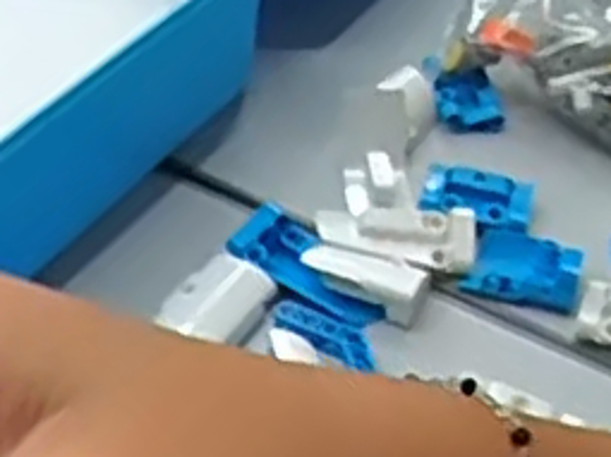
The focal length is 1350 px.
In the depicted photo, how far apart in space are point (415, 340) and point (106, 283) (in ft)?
0.487

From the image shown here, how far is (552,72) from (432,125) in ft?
0.217

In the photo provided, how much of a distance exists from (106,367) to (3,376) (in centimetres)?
1.5

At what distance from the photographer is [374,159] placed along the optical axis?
2.062ft

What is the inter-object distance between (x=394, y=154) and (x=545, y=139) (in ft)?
0.291

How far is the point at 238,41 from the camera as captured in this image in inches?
25.66

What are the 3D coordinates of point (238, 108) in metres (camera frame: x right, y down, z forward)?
(-0.033, -0.059, 0.667)

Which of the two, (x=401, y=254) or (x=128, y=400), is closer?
(x=128, y=400)

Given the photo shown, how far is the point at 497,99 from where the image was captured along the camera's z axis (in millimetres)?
680

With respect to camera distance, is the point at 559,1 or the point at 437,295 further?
the point at 559,1

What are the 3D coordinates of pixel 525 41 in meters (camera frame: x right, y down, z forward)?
(0.107, -0.091, 0.654)

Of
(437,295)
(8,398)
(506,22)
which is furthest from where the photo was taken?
(506,22)

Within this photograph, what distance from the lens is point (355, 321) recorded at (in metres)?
0.557

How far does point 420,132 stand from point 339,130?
0.040m

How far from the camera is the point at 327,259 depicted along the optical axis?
575 millimetres

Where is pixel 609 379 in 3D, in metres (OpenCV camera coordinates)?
(0.122, 0.060, 0.551)

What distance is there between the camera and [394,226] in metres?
0.604

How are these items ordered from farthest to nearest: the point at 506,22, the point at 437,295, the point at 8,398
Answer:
1. the point at 506,22
2. the point at 437,295
3. the point at 8,398

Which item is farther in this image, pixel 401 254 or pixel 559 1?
pixel 559 1

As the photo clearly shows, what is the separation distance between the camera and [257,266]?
22.48 inches

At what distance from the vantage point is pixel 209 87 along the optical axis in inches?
25.60

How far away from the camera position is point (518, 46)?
65.6 centimetres

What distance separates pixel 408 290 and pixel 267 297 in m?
0.059
